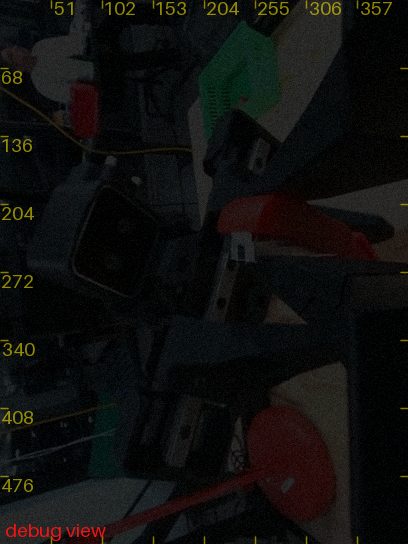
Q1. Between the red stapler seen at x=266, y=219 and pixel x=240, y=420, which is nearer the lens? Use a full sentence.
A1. Depth-wise, of pixel x=240, y=420 and the red stapler seen at x=266, y=219, the nearer is the red stapler seen at x=266, y=219.

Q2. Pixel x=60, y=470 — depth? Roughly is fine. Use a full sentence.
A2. The z-distance from the camera to pixel x=60, y=470 is 3.04 metres.

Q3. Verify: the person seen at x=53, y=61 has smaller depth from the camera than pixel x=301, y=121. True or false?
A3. false

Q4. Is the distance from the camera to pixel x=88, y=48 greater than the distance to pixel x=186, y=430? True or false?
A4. true

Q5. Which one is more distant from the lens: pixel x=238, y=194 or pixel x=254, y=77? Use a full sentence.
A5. When pixel x=238, y=194 and pixel x=254, y=77 are compared by camera distance, the farther is pixel x=254, y=77.

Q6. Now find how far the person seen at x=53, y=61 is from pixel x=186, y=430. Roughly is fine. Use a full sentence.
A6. As the crow flies, pixel x=186, y=430 to the person seen at x=53, y=61 is 2.58 metres.

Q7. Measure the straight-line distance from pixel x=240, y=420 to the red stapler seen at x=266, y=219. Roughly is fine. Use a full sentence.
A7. The distance separating pixel x=240, y=420 and the red stapler seen at x=266, y=219 is roughly 0.59 metres.

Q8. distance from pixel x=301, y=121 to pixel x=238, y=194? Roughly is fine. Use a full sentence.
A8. Between pixel x=301, y=121 and pixel x=238, y=194, the distance is 0.10 metres.

